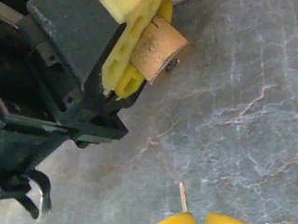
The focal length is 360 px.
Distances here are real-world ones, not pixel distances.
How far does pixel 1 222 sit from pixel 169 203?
44.3cm

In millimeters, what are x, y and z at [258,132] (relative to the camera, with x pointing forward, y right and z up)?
(168, 52, -10)

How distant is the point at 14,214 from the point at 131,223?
1.071 ft

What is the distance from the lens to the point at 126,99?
0.214 metres

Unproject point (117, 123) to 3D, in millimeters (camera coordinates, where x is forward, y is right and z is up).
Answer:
(231, -19, -7)

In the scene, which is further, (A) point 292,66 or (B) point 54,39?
(B) point 54,39

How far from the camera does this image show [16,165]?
0.206 metres

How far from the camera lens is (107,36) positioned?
176 millimetres

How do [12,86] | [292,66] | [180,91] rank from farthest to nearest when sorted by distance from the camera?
[180,91] > [12,86] > [292,66]

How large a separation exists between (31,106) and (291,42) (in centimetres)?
12.7

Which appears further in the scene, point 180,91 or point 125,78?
point 180,91

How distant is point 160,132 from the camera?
24.3cm

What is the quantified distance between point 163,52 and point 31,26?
0.071 m

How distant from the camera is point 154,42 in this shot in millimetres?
188

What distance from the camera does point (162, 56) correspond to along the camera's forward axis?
0.184 meters

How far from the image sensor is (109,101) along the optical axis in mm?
203

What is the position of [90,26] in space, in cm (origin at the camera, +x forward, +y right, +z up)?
(18.0, -2.8, 4.2)

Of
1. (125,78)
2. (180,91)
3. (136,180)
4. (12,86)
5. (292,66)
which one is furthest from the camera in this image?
(136,180)

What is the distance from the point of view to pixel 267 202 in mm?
157

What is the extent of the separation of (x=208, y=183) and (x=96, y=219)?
0.464 feet

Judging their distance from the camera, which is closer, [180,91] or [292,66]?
[292,66]

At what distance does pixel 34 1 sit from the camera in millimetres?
194

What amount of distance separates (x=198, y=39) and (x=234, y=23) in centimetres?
3.2
